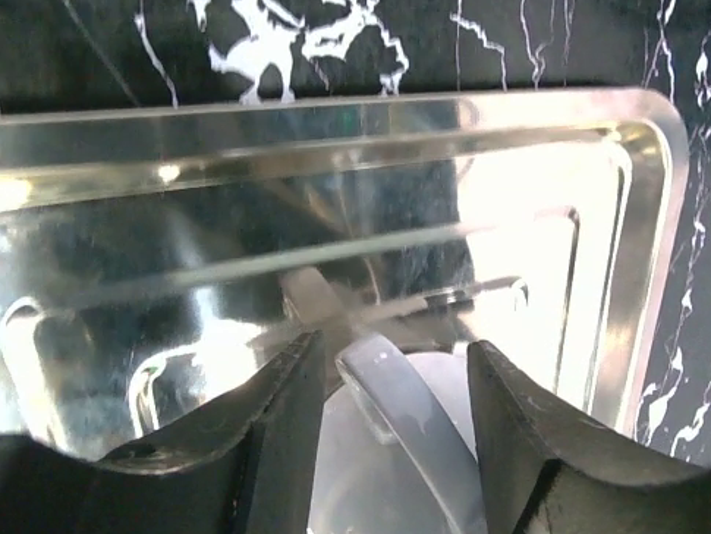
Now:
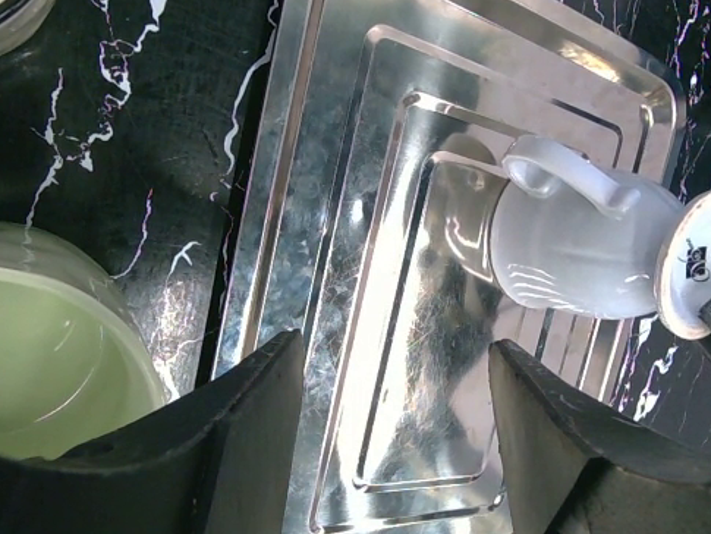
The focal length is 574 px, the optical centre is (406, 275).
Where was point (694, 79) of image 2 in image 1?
[702, 64]
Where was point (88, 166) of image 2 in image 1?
out of view
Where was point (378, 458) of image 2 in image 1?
out of view
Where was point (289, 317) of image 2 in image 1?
out of view
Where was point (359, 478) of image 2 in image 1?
out of view
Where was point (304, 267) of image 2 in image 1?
out of view
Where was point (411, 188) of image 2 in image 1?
hidden
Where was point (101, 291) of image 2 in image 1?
out of view
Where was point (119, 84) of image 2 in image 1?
out of view
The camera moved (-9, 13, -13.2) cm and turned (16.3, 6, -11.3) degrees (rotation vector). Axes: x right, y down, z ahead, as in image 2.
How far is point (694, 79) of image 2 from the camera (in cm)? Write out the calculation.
In image 1: (702, 64)
Lens distortion: small
Without the rotation = (702, 64) rotated by (-16.3, -6, 11.3) degrees = (635, 290)
Shift in y = 290 - 79 = 211 px
Pixels from centre = 290 - 275 = 15 px
Depth = (focal length · move down - pixels from centre · move ahead) / shift = (574 · 13 - 15 · (-13.2)) / 211 = (7462 - (-198)) / 211 = 7660 / 211 = 36.3 cm
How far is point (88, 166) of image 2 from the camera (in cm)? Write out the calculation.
In image 1: out of view, so can't triangulate
Depth by eye ≈ 20.1 cm
